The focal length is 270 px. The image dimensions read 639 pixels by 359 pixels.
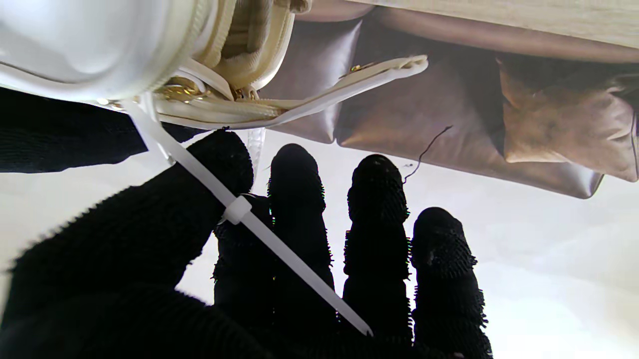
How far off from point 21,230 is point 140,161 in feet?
1.38

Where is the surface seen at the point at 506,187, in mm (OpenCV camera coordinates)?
(311, -3, 435)

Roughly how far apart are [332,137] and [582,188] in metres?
0.40

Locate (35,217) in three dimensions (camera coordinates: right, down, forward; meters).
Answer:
(-0.670, 0.069, 0.649)

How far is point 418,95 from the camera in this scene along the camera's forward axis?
434mm

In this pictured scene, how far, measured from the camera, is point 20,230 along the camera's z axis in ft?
2.19

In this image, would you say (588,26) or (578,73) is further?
(578,73)

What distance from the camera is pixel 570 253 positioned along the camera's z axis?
1.426 feet

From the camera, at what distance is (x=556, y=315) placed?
0.46 m

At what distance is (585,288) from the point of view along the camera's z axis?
0.44 meters

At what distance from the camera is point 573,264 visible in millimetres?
437

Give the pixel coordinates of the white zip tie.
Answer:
(280, 249)

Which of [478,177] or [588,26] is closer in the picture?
[588,26]

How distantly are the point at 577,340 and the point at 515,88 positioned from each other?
0.44m

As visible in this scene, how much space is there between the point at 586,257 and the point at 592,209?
0.08 meters

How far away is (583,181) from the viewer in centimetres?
41.2

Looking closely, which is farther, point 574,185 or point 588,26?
point 574,185

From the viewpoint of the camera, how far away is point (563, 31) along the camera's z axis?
0.36 metres
